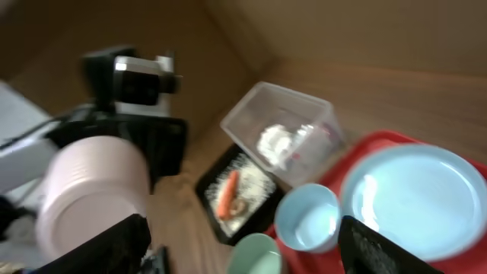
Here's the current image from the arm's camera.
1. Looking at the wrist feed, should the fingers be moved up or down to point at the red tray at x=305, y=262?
down
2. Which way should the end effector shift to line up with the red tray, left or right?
right
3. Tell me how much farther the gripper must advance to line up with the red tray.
about 21.7 centimetres
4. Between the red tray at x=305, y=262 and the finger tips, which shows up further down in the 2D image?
the red tray at x=305, y=262
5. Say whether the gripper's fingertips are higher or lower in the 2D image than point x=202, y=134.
lower
